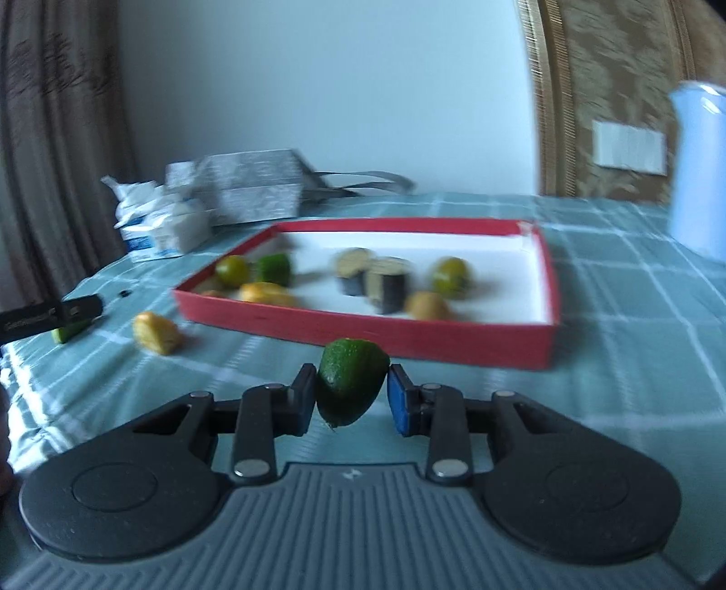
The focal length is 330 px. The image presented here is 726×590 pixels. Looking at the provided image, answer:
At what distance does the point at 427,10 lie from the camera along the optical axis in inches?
21.12

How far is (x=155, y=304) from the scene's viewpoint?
349mm

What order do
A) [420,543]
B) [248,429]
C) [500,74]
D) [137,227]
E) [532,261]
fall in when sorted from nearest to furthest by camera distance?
[420,543] → [248,429] → [532,261] → [137,227] → [500,74]

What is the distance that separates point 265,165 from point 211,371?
1.305ft

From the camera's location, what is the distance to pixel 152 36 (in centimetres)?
74.0

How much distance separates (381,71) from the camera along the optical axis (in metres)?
0.65

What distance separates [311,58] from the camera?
67.6 cm

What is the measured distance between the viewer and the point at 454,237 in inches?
13.82

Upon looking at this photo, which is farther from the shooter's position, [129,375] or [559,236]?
[559,236]

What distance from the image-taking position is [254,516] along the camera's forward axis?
4.4 cm

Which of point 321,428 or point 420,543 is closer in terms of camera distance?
point 420,543

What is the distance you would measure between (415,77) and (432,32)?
0.388 ft

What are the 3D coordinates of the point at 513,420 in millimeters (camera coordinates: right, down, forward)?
(39, 32, 71)

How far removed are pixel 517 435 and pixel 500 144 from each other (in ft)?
2.40

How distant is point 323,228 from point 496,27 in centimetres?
59.6

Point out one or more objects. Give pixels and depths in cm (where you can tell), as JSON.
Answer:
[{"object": "red tray", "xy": [363, 329], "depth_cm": 21.4}, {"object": "pale blue container", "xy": [699, 173]}, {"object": "dark green fruit", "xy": [348, 381], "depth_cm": 11.9}]

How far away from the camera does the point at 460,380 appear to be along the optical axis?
19.2 cm

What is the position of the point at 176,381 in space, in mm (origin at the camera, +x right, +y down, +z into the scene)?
(-132, 70, 226)
